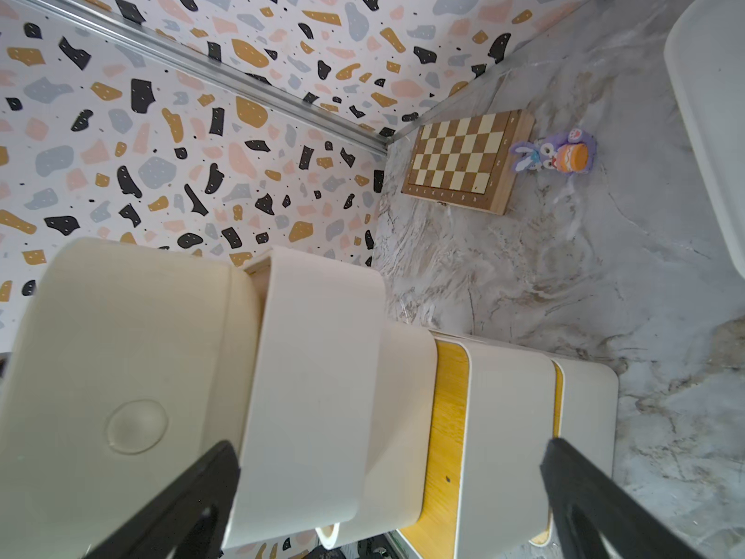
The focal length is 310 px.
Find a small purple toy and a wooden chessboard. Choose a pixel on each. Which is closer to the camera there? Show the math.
Small purple toy: at (563, 152), depth ≈ 31.9 cm
Wooden chessboard: at (461, 166), depth ≈ 46.6 cm
Comparison: 31.9 < 46.6
Closer: small purple toy
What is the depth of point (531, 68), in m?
0.420
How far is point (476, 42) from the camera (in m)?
0.474
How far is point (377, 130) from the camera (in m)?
0.766
